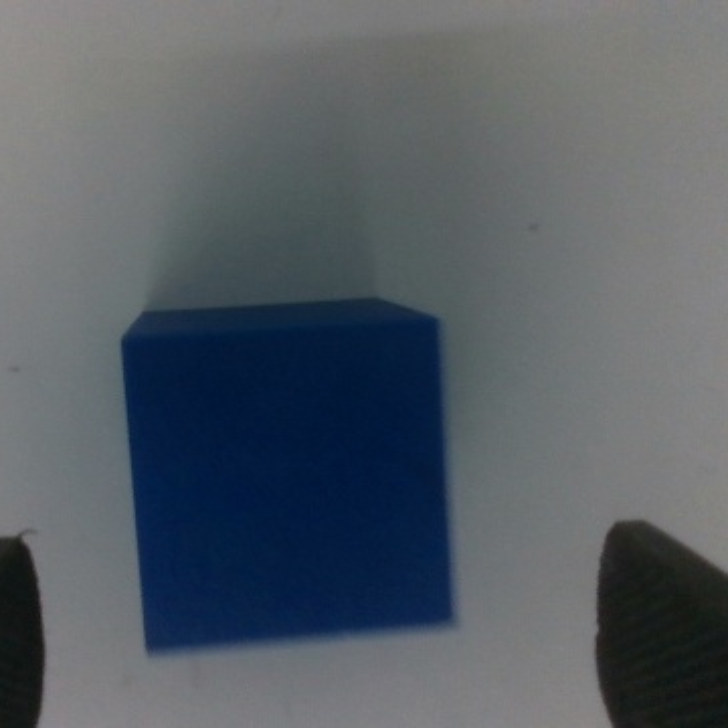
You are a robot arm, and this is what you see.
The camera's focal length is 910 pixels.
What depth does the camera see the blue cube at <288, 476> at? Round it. 0.14 m
